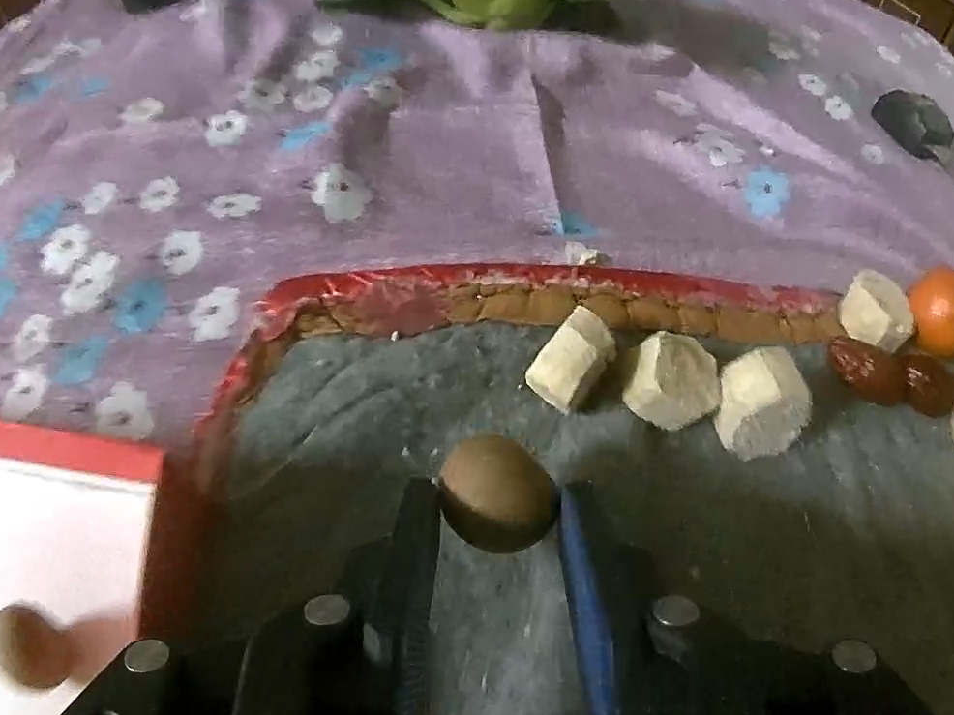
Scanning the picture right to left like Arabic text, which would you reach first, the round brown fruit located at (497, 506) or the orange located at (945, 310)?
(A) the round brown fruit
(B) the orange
B
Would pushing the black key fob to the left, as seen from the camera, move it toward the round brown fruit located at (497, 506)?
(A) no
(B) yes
B
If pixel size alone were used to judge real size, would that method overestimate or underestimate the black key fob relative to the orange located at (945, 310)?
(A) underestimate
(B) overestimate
A
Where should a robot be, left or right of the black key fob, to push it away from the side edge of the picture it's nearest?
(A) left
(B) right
B
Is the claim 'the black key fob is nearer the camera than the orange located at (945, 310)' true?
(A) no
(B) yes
A
